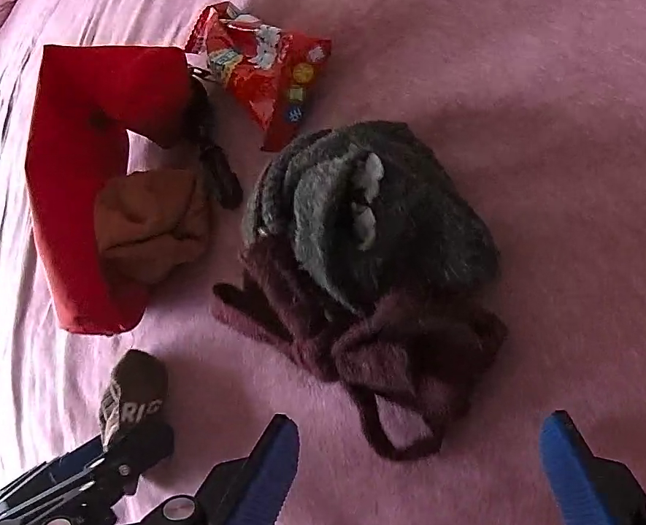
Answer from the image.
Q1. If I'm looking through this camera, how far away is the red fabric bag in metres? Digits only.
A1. 0.189

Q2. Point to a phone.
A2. can't see any phone

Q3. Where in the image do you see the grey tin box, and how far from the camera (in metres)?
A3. not visible

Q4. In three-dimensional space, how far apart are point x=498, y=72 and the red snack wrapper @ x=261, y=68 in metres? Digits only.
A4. 0.095

